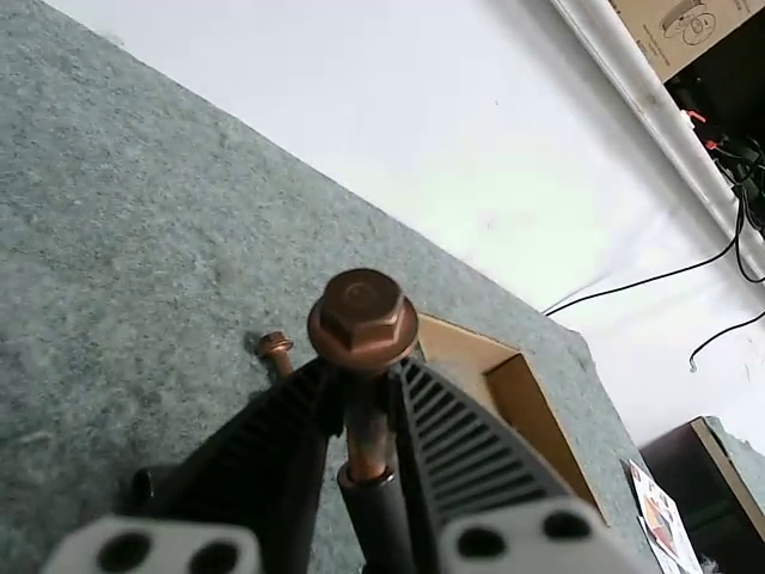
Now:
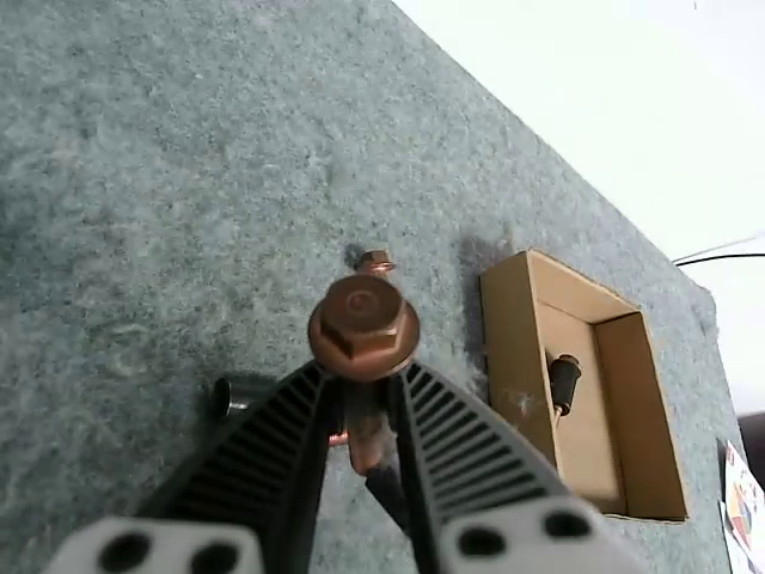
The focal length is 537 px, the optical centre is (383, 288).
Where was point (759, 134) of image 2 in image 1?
[576, 192]
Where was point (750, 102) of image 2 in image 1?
[560, 168]
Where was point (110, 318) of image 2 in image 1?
[14, 430]
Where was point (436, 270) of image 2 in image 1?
hidden
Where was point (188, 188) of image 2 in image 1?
[80, 300]
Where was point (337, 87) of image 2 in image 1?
[212, 200]
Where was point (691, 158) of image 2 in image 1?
[529, 221]
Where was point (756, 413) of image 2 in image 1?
[659, 437]
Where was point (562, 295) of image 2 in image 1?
[451, 350]
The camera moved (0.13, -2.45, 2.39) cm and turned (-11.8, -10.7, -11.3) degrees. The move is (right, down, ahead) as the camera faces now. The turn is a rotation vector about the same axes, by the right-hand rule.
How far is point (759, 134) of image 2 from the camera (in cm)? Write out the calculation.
Same point in image 1: (576, 192)
Lens distortion: small
Without the rotation = (576, 192) rotated by (11.8, 10.7, 11.3) degrees = (744, 115)
Shift in y = 115 - 134 = -19 px
Pixels from centre = 115 - 288 = -173 px
Depth = (focal length * move down - pixels from centre * move ahead) / shift = (537 * (-2.45) - (-173) * 2.39) / (-19) = (-1315.65 - (-413.47)) / (-19) = -902.18 / (-19) = 47.5 cm
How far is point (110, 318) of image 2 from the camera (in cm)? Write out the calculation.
Same point in image 1: (14, 430)
Lens distortion: small
Without the rotation = (14, 430) rotated by (11.8, 10.7, 11.3) degrees = (143, 252)
Shift in y = 252 - 318 = -66 px
Pixels from centre = 252 - 288 = -36 px
Depth = (focal length * move down - pixels from centre * move ahead) / shift = (537 * (-2.45) - (-36) * 2.39) / (-66) = (-1315.65 - (-86.04)) / (-66) = -1229.61 / (-66) = 18.6 cm
